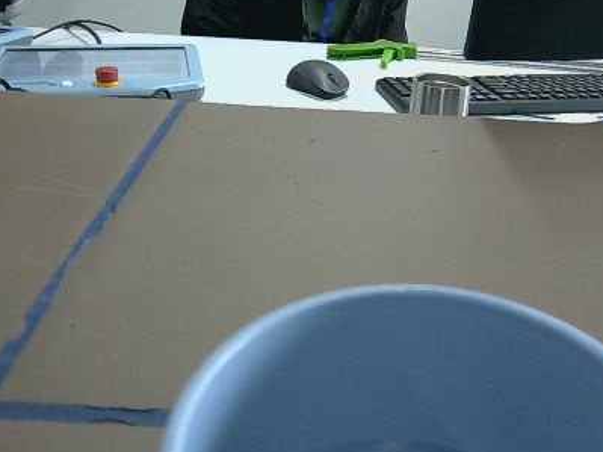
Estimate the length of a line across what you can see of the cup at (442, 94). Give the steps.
Physical span ≈ 5.5 cm
Edge pixels: (412, 93), (469, 95)
Span in the image = √((469 − 412)² + (95 − 93)²) = 57 px
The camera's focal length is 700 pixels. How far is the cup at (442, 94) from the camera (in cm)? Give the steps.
Distance from the camera = focal length × physical span ÷ span in the image = 700 × 5.5 ÷ 57 = 67.5 cm
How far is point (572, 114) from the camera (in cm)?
101.1
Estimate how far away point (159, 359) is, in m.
0.318
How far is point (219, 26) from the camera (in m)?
1.483
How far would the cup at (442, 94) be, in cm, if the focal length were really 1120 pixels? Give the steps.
Distance from the camera = focal length × physical span ÷ span in the image = 1120 × 5.5 ÷ 57 = 108.1 cm
